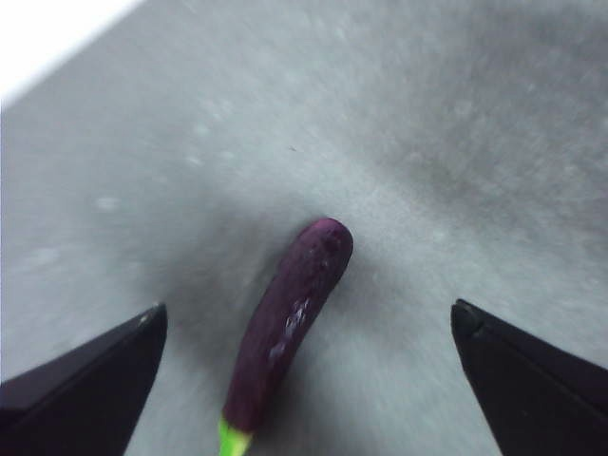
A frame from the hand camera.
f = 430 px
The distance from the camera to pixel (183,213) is 36.8 cm.
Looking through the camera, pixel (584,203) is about 30.5 cm away.
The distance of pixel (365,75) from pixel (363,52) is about 2.7 cm.
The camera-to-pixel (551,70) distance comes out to 35.0 cm.
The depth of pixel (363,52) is 39.8 cm.
